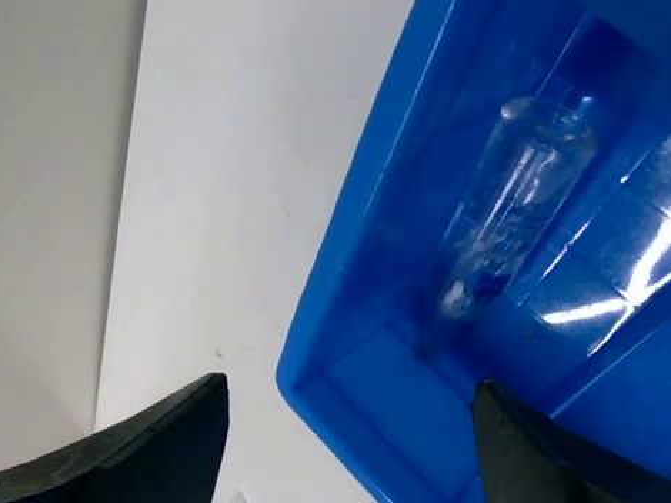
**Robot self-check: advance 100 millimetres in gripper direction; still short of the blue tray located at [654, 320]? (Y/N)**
N

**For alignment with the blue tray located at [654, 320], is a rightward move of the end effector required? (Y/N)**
Y

